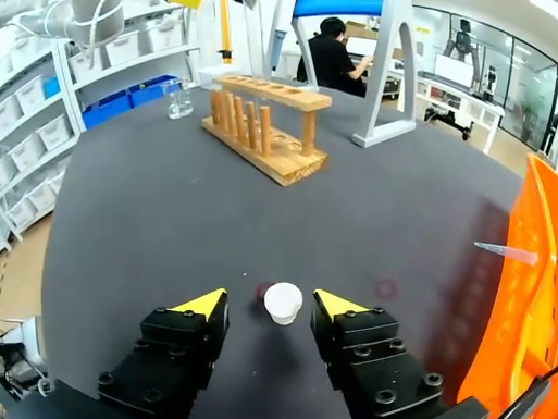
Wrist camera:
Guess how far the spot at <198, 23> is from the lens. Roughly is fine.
58 inches, roughly.
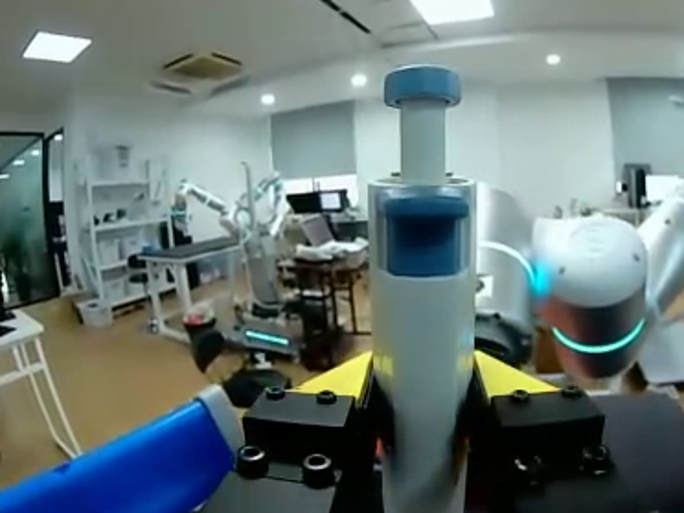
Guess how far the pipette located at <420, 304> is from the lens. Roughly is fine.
3 inches, roughly.
